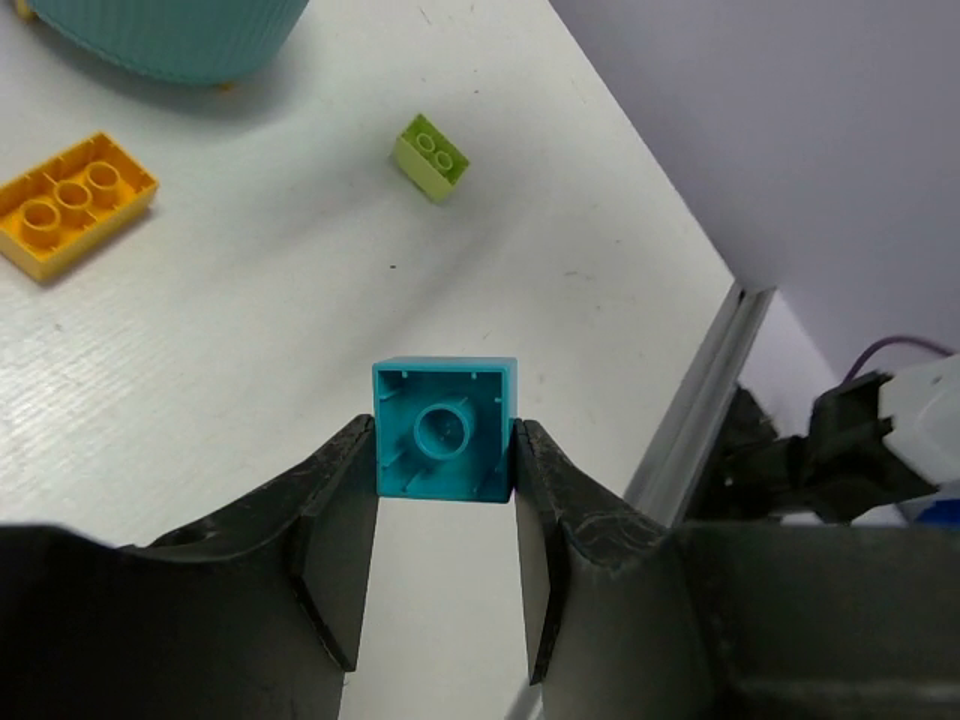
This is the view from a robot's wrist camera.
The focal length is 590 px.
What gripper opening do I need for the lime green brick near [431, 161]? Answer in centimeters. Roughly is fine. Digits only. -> 5
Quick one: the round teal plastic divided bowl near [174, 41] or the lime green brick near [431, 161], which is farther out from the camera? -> lime green brick
